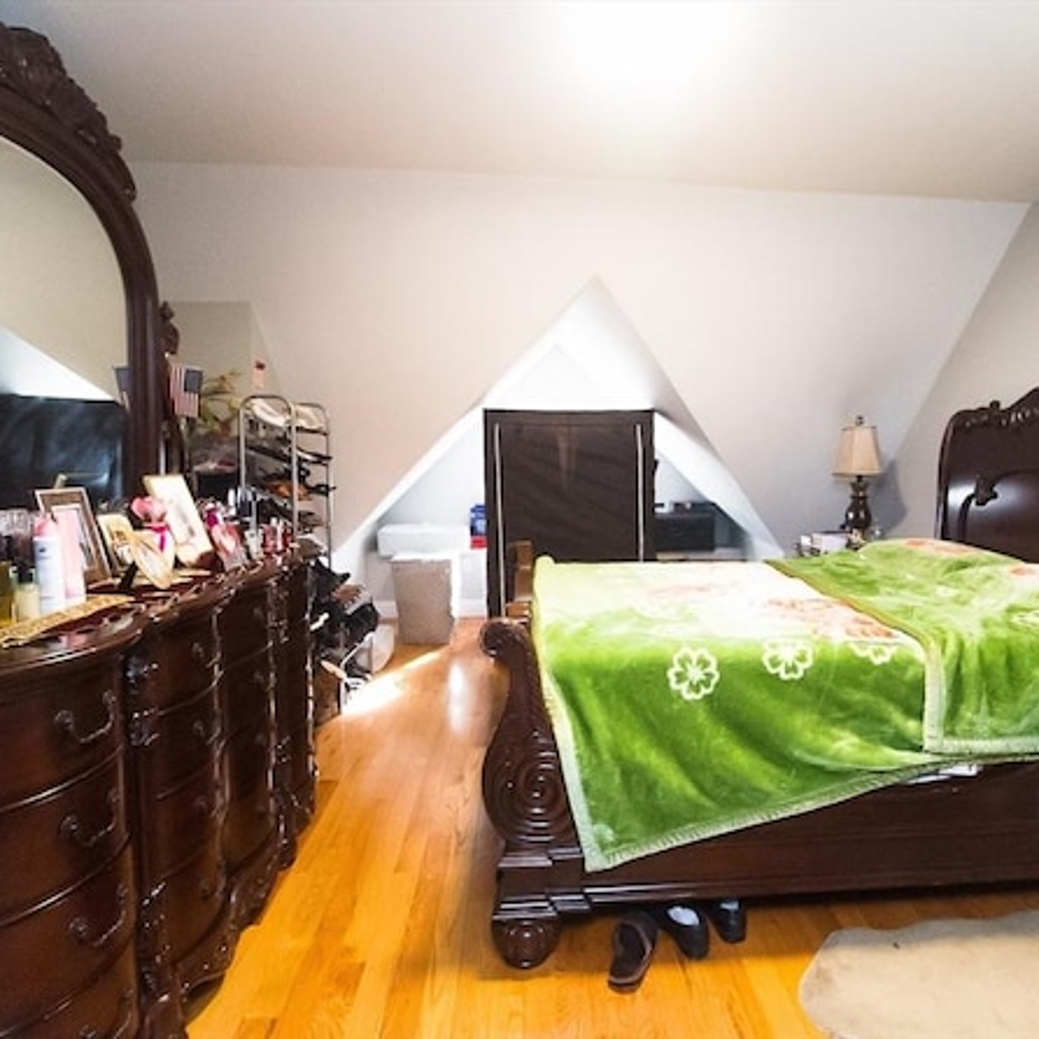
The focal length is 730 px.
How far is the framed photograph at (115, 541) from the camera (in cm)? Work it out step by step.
Edge pixels: (102, 513), (121, 570)
Real span across the line of sight ≈ 13.9 cm
Span in pixels = √((121 - 102)² + (570 - 513)²) = 60 px
Distance = focal length × real span / span in pixels = 730 × 13.9 / 60 = 169.1 cm
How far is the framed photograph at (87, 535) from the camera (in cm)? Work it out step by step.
Edge pixels: (56, 488), (97, 583)
Real span across the line of sight ≈ 23.6 cm
Span in pixels = √((97 - 56)² + (583 - 488)²) = 103 px
Distance = focal length × real span / span in pixels = 730 × 23.6 / 103 = 167.3 cm
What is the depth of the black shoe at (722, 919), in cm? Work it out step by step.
Edge pixels: (727, 899), (727, 943)
Real span across the line of sight ≈ 11.4 cm
Span in pixels = 943 - 899 = 44 px
Distance = focal length × real span / span in pixels = 730 × 11.4 / 44 = 189.1 cm
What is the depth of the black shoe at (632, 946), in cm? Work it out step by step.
Edge pixels: (638, 909), (628, 992)
Real span across the line of sight ≈ 20.0 cm
Span in pixels = √((638 - 628)² + (992 - 909)²) = 84 px
Distance = focal length × real span / span in pixels = 730 × 20.0 / 84 = 173.8 cm
